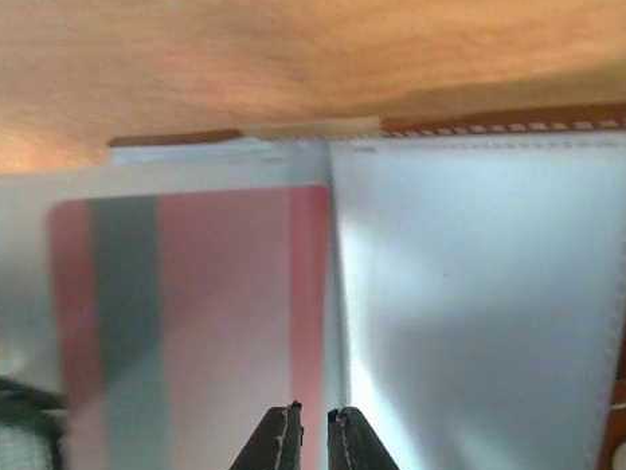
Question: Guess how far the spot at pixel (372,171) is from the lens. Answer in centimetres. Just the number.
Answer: 9.3

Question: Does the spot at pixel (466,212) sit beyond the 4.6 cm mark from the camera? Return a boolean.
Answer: true

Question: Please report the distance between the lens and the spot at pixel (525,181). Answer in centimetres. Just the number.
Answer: 7.2

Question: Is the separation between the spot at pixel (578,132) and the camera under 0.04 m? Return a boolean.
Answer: false

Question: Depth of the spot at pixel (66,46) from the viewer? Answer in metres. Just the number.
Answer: 0.181

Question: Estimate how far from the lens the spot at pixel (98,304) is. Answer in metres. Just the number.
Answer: 0.092

